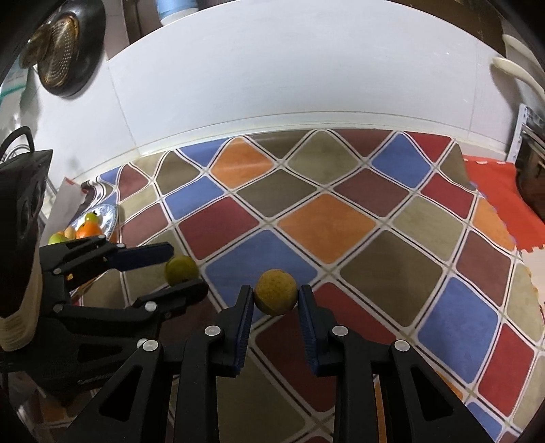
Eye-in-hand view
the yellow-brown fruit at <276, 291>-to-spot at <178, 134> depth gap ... 169 mm
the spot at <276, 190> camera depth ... 229 mm
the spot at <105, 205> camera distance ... 268 mm
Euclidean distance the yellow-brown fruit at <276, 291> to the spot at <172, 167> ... 268 mm
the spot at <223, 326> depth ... 82 mm
